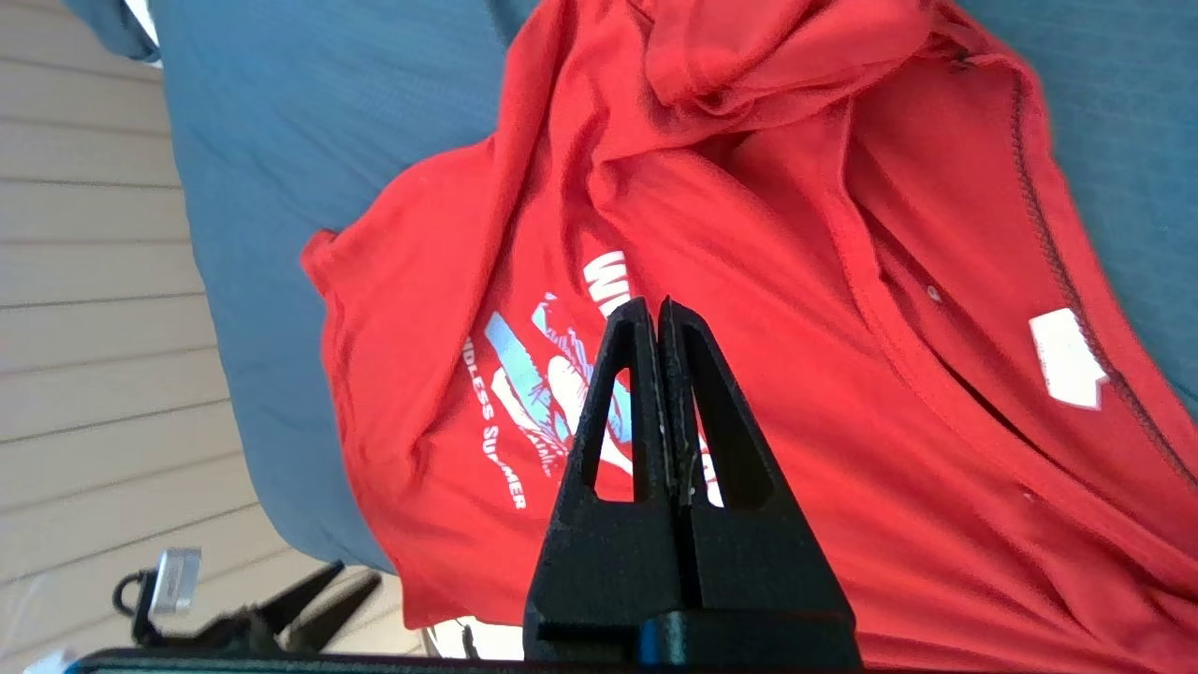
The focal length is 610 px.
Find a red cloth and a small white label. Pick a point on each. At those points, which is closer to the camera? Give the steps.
Red cloth: pixel (771, 160), depth ≈ 25.0 cm
Small white label: pixel (1071, 368), depth ≈ 20.2 cm
Compare the depths: 20.2 < 25.0
Answer: small white label
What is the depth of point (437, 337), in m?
0.420
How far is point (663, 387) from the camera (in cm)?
10.6
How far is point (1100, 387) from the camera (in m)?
0.199
